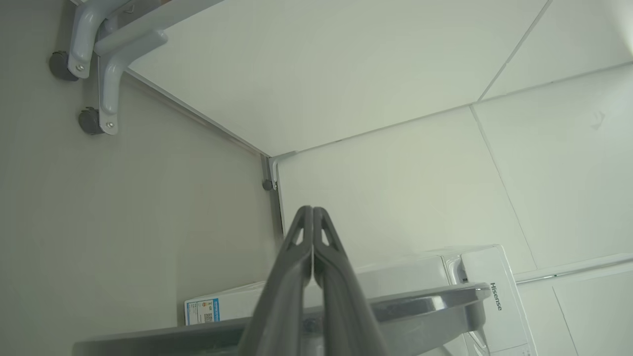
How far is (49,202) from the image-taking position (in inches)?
17.50

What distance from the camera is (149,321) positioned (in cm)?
56.4

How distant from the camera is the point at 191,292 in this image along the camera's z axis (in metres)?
0.698

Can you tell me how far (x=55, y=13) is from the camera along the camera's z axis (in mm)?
478

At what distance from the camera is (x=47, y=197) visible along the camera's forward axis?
0.443m

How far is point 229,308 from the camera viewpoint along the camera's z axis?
1.802ft
